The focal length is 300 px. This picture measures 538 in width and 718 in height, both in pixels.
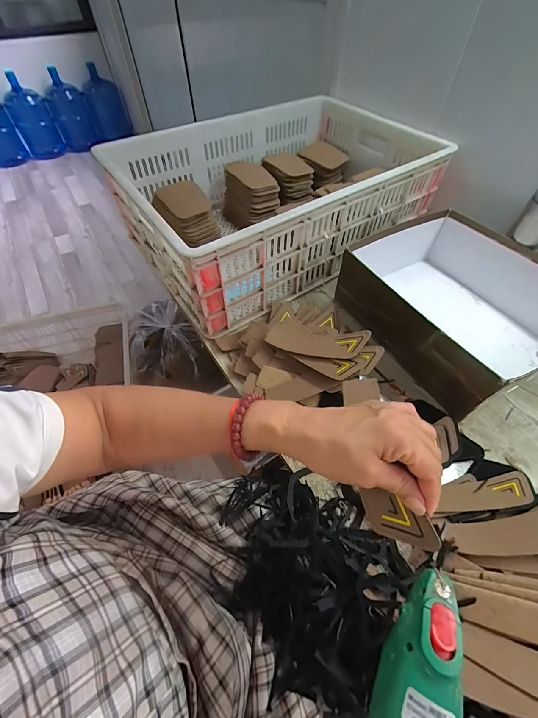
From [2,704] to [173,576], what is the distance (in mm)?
195

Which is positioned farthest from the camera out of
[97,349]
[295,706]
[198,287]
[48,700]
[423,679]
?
[97,349]

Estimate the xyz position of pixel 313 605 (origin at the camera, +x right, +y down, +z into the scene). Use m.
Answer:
(0.046, 0.257, 0.311)

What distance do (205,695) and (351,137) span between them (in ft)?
3.649

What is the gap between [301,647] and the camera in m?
0.306

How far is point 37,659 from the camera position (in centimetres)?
14.2

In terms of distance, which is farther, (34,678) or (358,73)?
(358,73)

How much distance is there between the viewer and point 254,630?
328 mm

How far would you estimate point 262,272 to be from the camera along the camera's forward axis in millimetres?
506

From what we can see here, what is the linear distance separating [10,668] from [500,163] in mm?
1311

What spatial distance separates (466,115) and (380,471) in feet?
3.282

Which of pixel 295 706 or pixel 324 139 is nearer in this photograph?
pixel 295 706

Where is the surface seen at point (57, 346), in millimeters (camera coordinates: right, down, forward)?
(-877, -50, 1235)

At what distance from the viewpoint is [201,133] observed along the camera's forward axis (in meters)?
0.676

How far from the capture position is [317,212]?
0.486 m

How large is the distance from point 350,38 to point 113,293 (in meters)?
1.404

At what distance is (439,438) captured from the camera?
0.417 metres

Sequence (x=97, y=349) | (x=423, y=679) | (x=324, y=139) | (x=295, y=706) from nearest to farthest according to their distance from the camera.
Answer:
(x=423, y=679) → (x=295, y=706) → (x=324, y=139) → (x=97, y=349)

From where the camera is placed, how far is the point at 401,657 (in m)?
0.176

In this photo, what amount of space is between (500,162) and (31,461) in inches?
49.80

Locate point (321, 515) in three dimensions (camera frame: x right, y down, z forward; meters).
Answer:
(0.065, 0.193, 0.368)

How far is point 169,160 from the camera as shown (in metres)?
0.705
